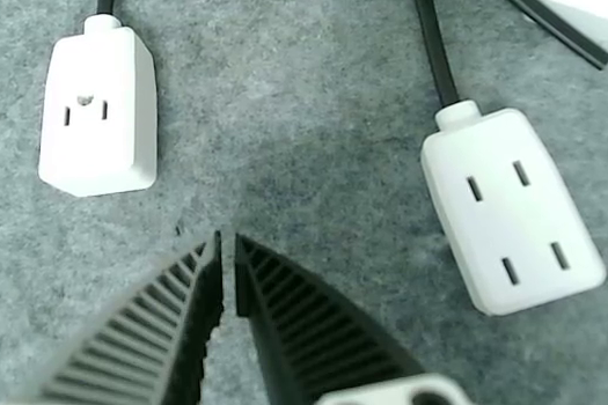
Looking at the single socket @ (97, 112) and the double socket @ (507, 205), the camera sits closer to the double socket.
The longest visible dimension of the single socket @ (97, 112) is 5.8 centimeters.
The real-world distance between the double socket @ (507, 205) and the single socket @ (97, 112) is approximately 11.5 centimeters.
